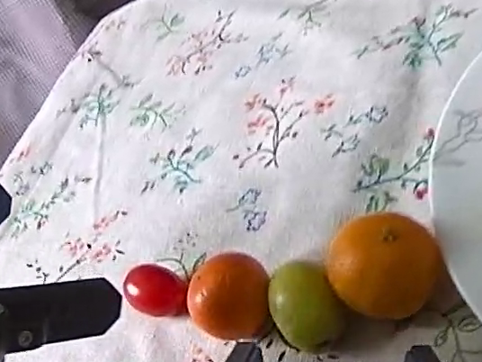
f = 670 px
Q: With fingers that open to 1 cm, is the green fruit at pixel (x=305, y=304) too wide for the gripper to close around it? True or false?
A: True
Q: Horizontal direction for moving the small orange at pixel (x=228, y=295) to the green fruit at pixel (x=305, y=304)? (left/right)
A: right
Q: State whether the green fruit at pixel (x=305, y=304) lies to the right or left of the glossy red cherry tomato at pixel (x=155, y=291) as seen in the image.
A: right
Q: From the camera's view, to reach the larger orange at pixel (x=384, y=264), which way must the green fruit at pixel (x=305, y=304) travel horizontally?
A: right
Q: Compared with 4 cm, is the small orange at pixel (x=228, y=295) wider? True or false?
A: False
